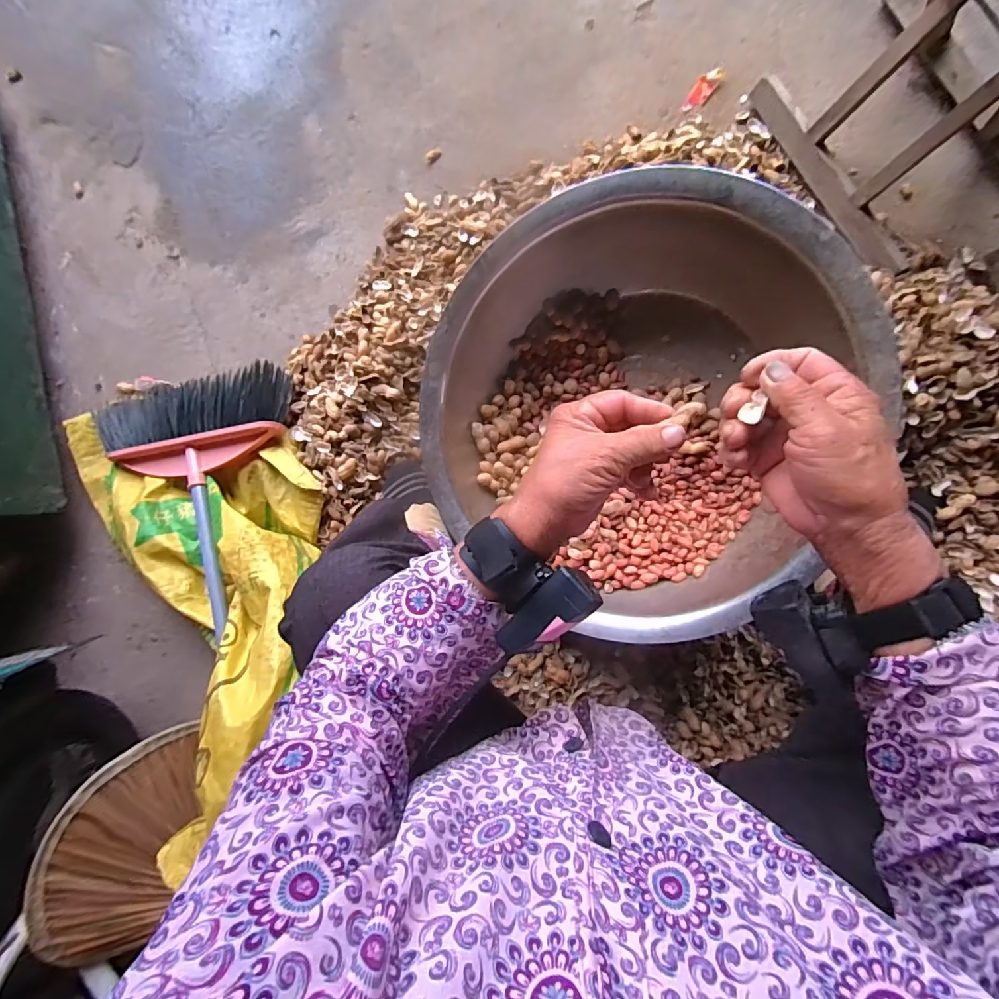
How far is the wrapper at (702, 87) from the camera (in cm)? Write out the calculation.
Opposite edges: (721, 68), (683, 111)
True span ≈ 8.3 cm
Span in pixels = √((721 − 683)² + (111 − 68)²) = 57 px
Focal length ≈ 490 px
Depth = focal length × true span / span in pixels = 490 × 8.3 / 57 = 71.4 cm
